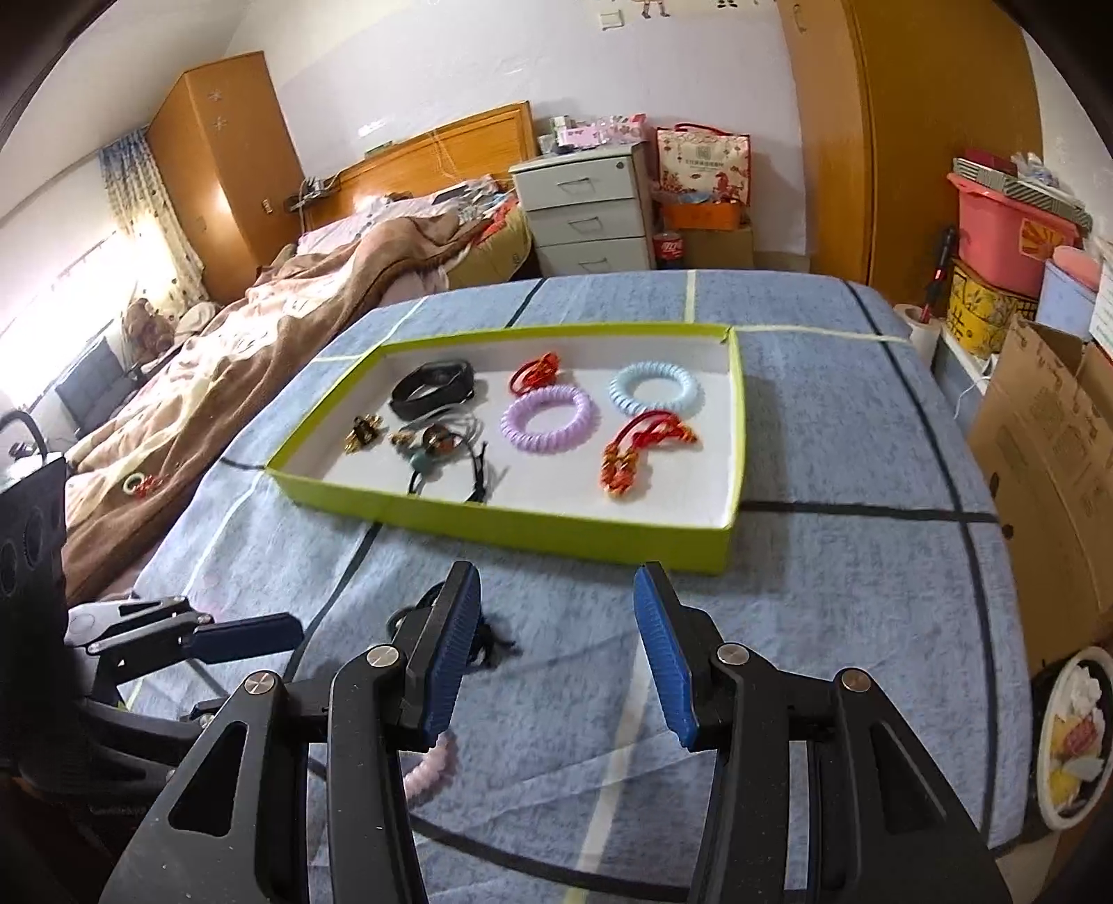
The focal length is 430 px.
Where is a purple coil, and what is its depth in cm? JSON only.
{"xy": [558, 441], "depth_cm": 23.1}
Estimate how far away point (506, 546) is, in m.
0.193
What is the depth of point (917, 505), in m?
0.150
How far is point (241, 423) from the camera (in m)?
0.547
